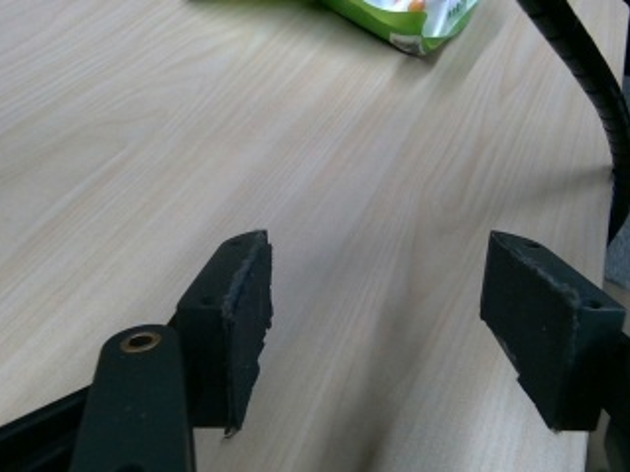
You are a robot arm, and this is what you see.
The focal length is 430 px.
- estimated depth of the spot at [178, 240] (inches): 7.3
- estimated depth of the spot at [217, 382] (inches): 2.9
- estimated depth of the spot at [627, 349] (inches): 2.6
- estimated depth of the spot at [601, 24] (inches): 12.2
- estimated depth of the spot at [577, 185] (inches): 8.2
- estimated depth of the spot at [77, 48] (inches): 10.9
